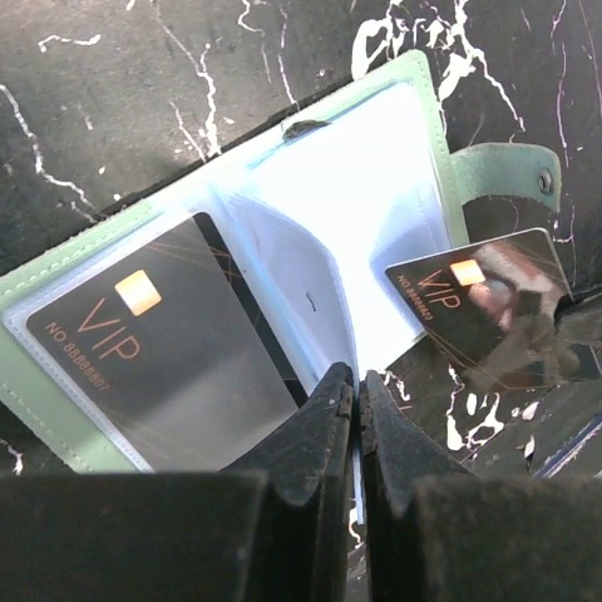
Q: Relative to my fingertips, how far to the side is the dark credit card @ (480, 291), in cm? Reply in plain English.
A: My estimate is 4.2 centimetres to the right.
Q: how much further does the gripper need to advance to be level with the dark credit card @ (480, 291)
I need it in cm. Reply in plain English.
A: 3.9 centimetres or so.
